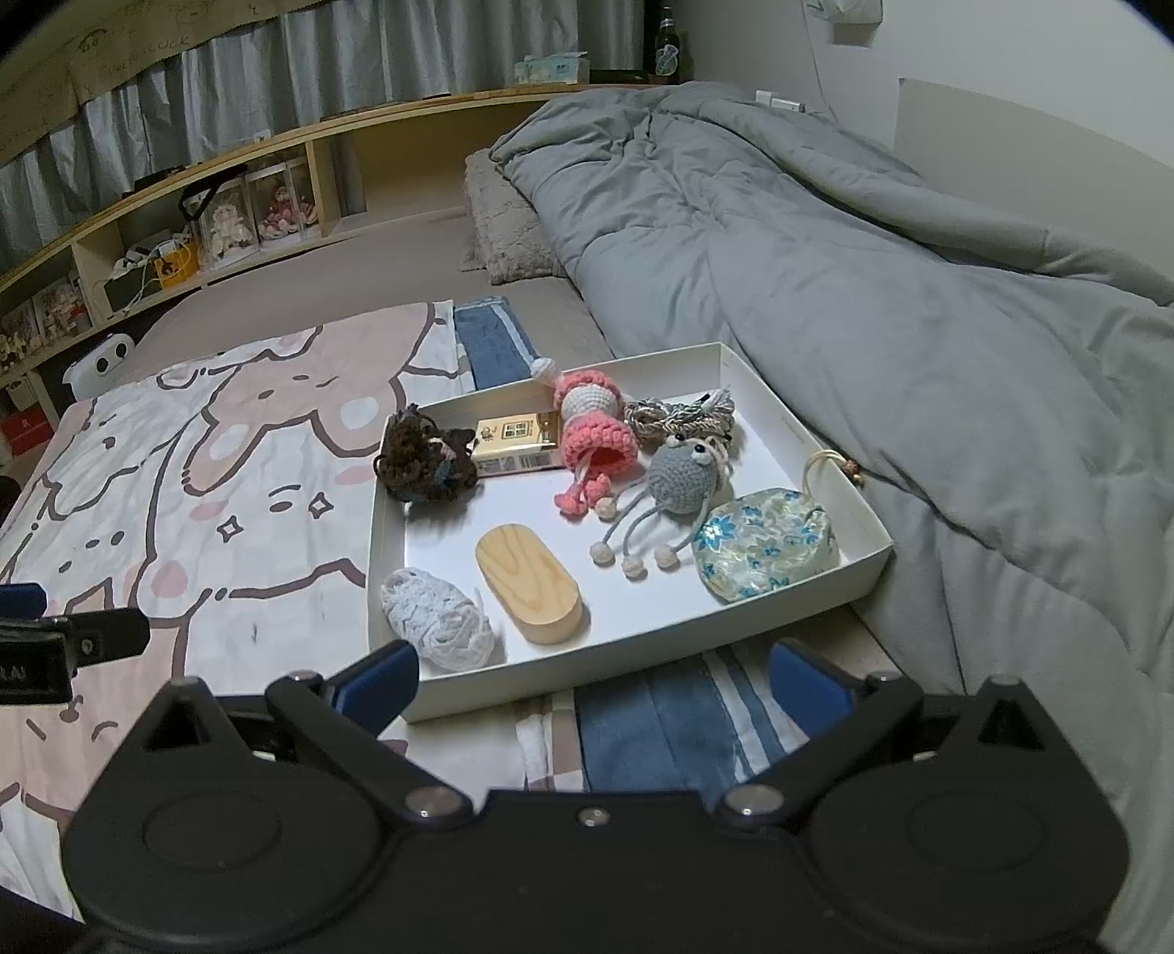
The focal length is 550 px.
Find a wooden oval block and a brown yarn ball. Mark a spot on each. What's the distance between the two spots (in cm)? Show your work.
Wooden oval block: pixel (529, 584), depth: about 33.4 cm
Brown yarn ball: pixel (426, 463), depth: about 38.6 cm
Gap in the image plane: about 11.6 cm
Depth gap = 38.6 - 33.4 = 5.2 cm
Total distance = sqrt(gap in the image plane^2 + depth gap^2) = sqrt(11.6^2 + 5.2^2) = 12.7 cm
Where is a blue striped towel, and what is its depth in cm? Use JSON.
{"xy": [661, 734], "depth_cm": 27.9}
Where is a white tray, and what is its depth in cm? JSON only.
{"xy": [800, 441], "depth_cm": 38.6}
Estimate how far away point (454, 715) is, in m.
0.296
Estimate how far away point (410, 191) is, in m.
1.233
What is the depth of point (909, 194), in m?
0.527
